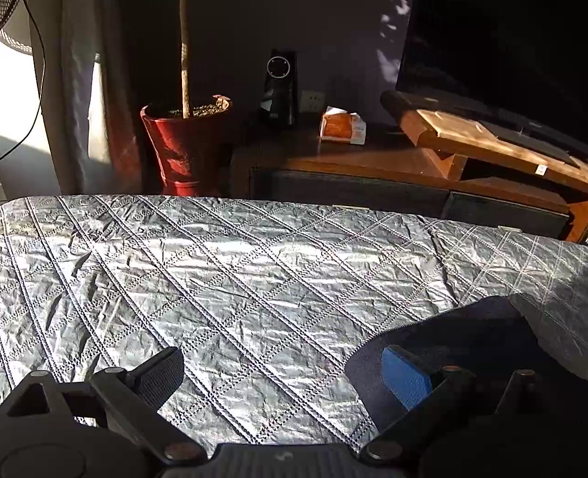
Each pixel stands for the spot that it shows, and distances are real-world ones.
### Length of the straight line joining the spot at <373, 122> and the spot at <198, 133>? Answer in a sentence.
The spot at <373, 122> and the spot at <198, 133> sit about 66.3 cm from each other.

### Under 20 cm from the camera, the spot at <494, 286>? (yes/no)
No

### What depth would a depth sensor at the camera report for the spot at <373, 122>? Answer in a sentence.
The spot at <373, 122> lies at roughly 119.0 cm from the camera.

### Of the spot at <312, 191> and the spot at <153, 400>, which has the smaller depth? Answer in a sentence.
Comparing how far the spot at <312, 191> and the spot at <153, 400> are from the camera, the nearer is the spot at <153, 400>.

### Of the spot at <453, 393> and the spot at <198, 133>, which has the smaller depth? Answer in a sentence.
Looking at the spot at <453, 393> and the spot at <198, 133>, what sits nearer the lens is the spot at <453, 393>.

### I want to know how far the spot at <546, 73> is from the camera. Answer in a sentence.
The depth of the spot at <546, 73> is 80.7 cm.

### Measure the straight-line distance from the spot at <312, 191> to the spot at <453, 393>. Answer in a sentence.
From the spot at <312, 191> to the spot at <453, 393> it is 83.7 cm.

